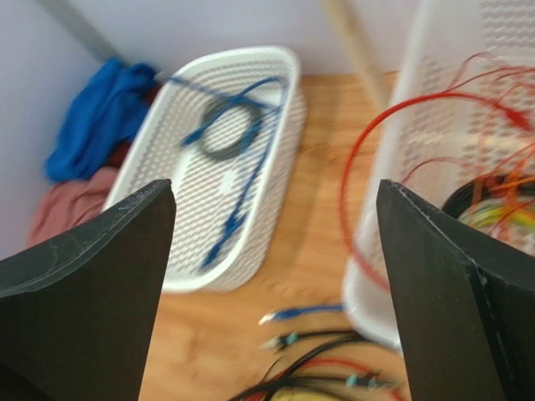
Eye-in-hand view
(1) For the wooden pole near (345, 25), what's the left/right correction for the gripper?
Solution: 59 millimeters to the right
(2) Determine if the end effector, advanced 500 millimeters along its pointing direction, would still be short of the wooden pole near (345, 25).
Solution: no
